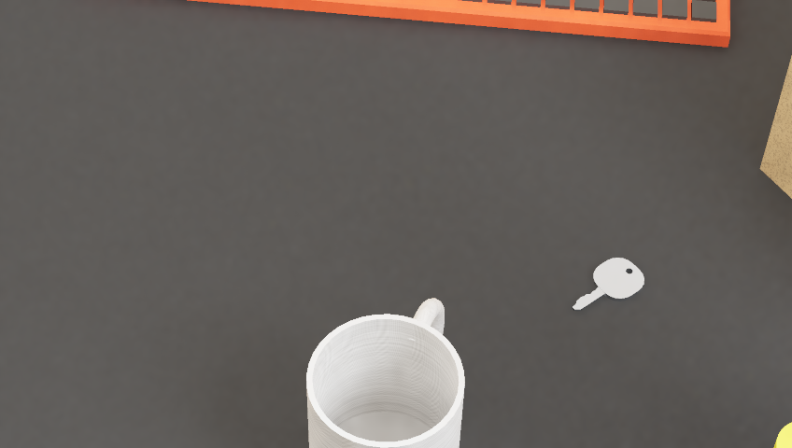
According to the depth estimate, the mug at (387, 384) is 94.4 cm from the camera.
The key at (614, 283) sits 102.4 cm from the camera.
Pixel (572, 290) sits 102.4 cm from the camera.
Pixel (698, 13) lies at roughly 114.2 cm from the camera.
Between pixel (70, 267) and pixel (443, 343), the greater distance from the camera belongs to pixel (70, 267).
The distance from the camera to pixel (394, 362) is 92.7 cm.
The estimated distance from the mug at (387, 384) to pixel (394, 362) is 2.2 cm.
